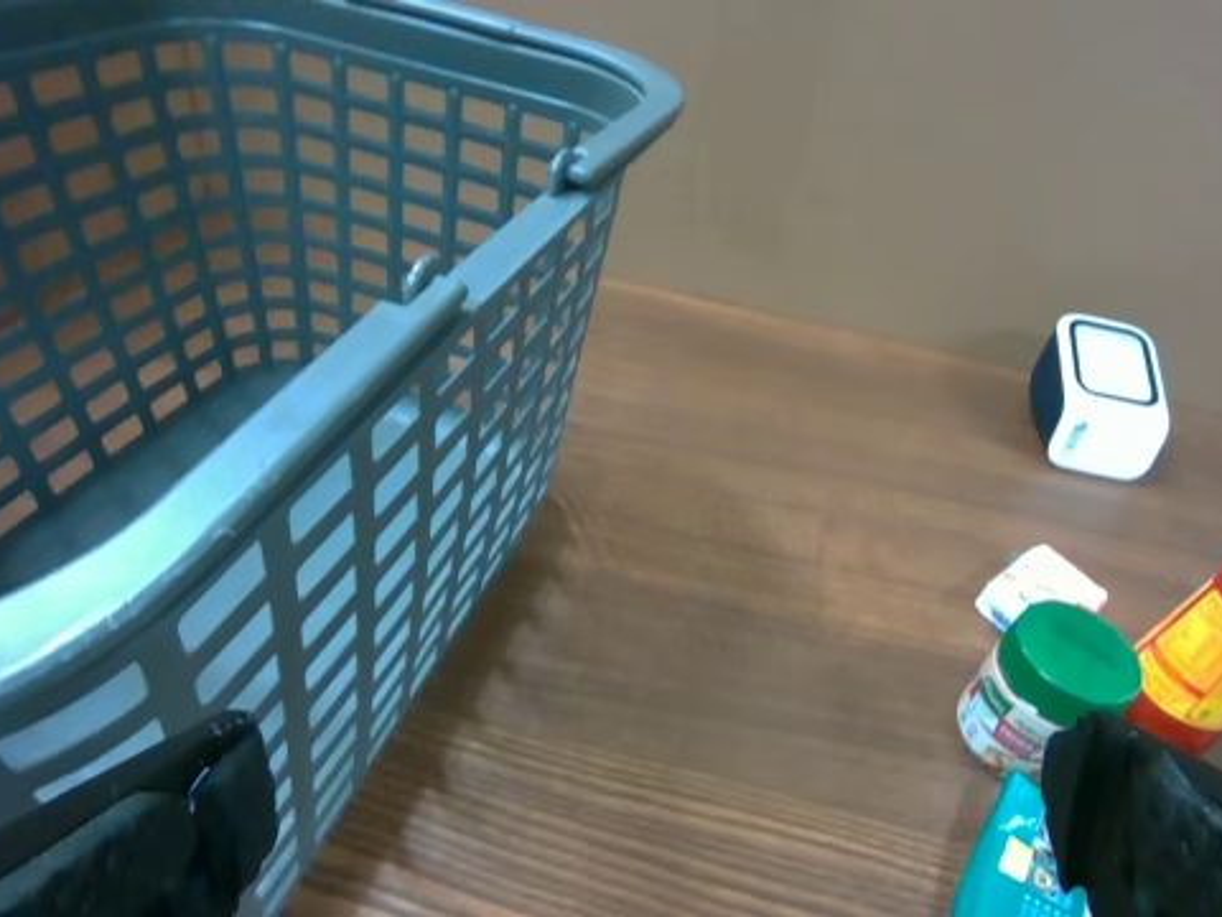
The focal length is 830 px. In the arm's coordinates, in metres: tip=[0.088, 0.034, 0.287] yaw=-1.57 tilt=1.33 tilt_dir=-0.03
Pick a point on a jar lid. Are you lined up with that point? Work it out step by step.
Jar lid: pixel (1067, 661)
Where the gripper would land if lowered straight down: below the image
Offset right in the image: about 0.240 m
Offset up in the image: about 0.205 m
Image right, in the arm's axes = (cos(yaw), sin(yaw)) = (cos(-1.57), sin(-1.57)) = (0.001, -1.000)
Image up, in the arm's axes = (-sin(yaw), cos(yaw)) = (1.000, 0.001)
Move = offset right * image right + offset up * image up = 0.240 * (0.001, -1.000) + 0.205 * (1.000, 0.001) = (0.205, -0.240) m
New position = tip + move = (0.088, 0.034) + (0.205, -0.240) = (0.293, -0.206) m
Length of the move = sqrt(0.205^2 + (-0.240)^2) = 0.316 m
Lined up (within 0.02 m)? 0.316 >= 0.02, so no
